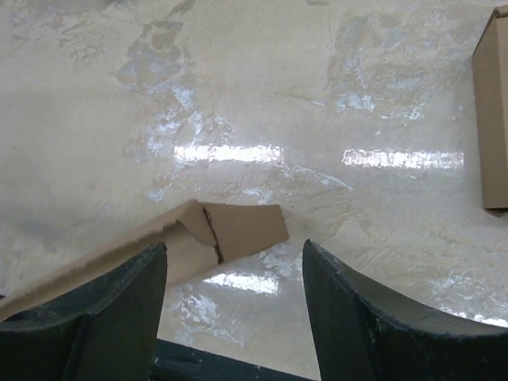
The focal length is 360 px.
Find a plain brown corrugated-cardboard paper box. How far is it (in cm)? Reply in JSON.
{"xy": [496, 55], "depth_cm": 19.7}
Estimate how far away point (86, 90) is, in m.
0.397
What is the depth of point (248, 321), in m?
0.313
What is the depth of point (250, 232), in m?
0.235
